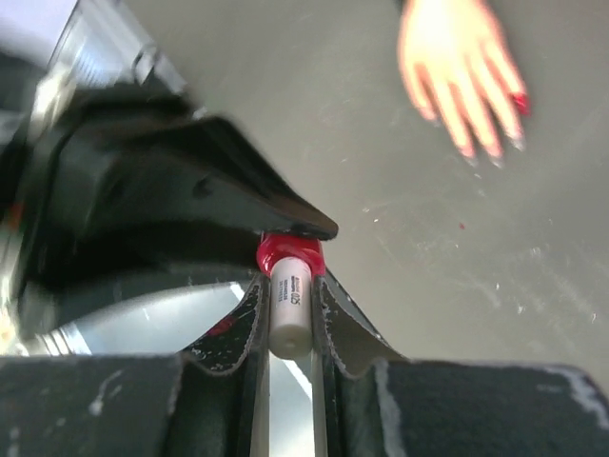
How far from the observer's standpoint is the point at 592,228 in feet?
1.086

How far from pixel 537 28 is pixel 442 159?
0.455ft

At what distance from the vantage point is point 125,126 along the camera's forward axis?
0.113 metres

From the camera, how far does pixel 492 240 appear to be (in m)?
0.368

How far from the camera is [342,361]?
0.069 metres

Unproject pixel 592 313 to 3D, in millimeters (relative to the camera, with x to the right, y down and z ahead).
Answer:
(263, 75, 337)

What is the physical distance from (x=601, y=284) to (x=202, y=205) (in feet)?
1.210

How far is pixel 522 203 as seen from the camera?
1.158 ft

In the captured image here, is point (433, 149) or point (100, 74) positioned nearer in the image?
point (433, 149)

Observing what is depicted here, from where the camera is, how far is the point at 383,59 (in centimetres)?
39.8

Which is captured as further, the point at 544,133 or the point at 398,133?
the point at 398,133

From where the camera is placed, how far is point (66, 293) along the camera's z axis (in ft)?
0.373

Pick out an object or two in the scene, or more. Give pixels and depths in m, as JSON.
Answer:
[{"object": "nails", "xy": [519, 100], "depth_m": 0.330}, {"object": "white cap", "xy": [289, 319], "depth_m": 0.120}]

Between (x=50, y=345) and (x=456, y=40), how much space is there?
2.744 feet

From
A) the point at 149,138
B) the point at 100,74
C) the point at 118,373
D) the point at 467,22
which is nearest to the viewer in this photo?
the point at 118,373

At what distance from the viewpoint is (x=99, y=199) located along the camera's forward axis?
0.308 feet

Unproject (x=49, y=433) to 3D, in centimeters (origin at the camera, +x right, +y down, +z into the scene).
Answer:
(-2.1, 1.6, 3.0)

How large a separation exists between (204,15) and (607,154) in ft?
1.606
